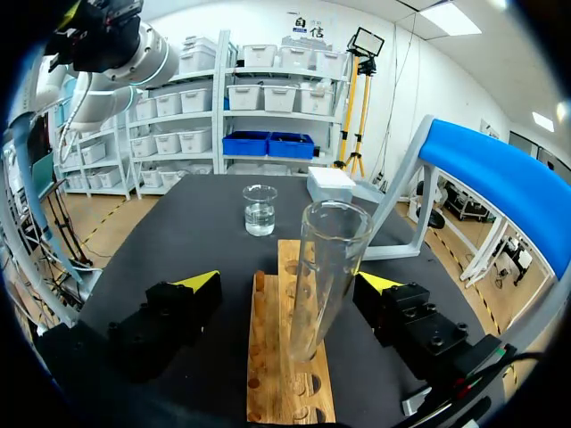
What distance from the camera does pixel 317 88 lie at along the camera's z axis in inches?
51.33

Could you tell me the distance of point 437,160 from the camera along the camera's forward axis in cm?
18.3

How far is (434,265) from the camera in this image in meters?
0.301

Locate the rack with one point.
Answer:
(285,374)

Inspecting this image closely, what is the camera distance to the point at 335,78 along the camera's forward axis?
53.11 inches

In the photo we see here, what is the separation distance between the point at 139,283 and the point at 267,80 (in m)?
2.136

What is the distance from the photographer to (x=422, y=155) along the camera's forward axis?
0.213 m

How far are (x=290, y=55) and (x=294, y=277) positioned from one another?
1793 millimetres

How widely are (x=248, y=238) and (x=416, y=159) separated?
0.322 m

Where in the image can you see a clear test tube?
(326,268)

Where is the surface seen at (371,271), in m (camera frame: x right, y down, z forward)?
(0.144, 0.111, 0.296)

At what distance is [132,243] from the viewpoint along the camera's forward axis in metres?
0.285

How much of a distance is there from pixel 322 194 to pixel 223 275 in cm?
30.3

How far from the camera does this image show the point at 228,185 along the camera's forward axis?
0.553 meters

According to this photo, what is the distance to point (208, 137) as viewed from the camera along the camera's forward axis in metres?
1.741

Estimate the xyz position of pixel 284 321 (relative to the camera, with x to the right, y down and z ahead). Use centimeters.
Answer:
(-0.4, 9.3, 13.6)

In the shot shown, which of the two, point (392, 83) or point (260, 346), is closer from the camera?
point (260, 346)

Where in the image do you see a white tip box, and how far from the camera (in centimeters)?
(330, 185), 45.5 centimeters

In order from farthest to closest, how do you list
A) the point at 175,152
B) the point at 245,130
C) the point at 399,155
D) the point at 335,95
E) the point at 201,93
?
the point at 399,155 > the point at 245,130 > the point at 335,95 > the point at 175,152 > the point at 201,93

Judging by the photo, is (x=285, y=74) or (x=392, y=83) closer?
(x=285, y=74)
